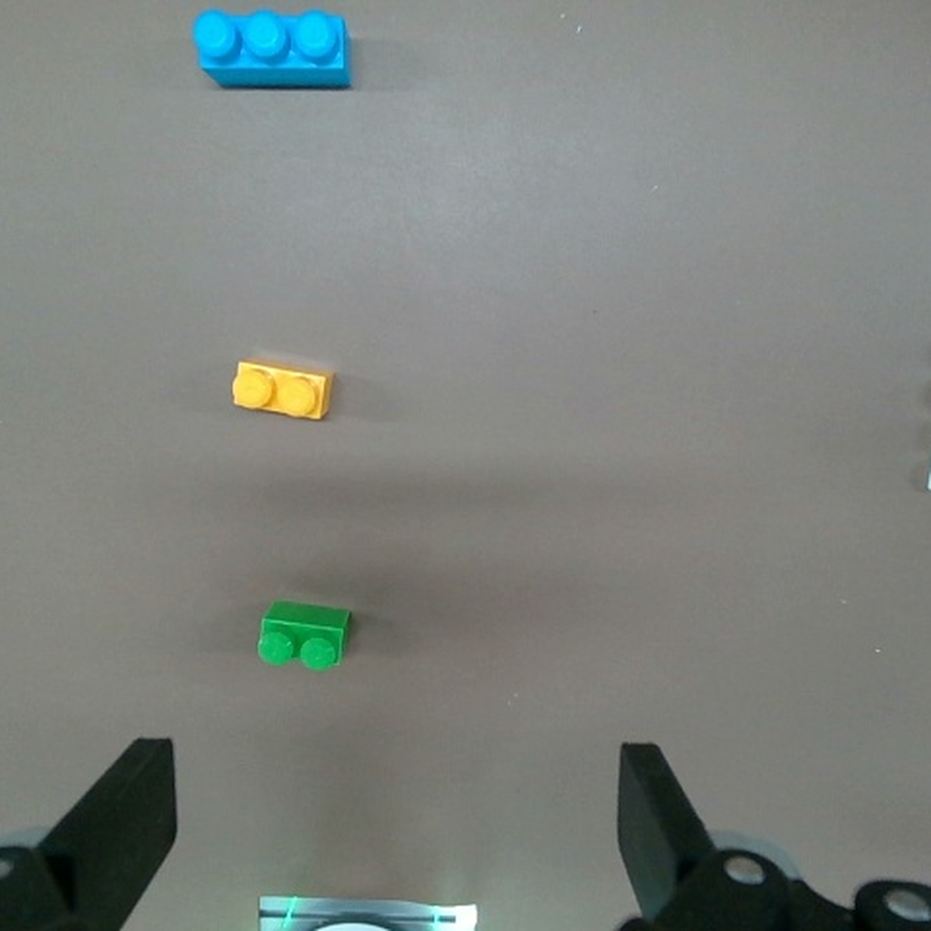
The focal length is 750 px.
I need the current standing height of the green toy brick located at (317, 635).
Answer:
5.1 cm
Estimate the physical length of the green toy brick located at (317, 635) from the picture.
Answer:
6.5 cm
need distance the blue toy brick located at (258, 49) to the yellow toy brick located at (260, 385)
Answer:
21.5 cm
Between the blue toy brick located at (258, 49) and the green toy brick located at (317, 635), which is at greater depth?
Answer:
The green toy brick
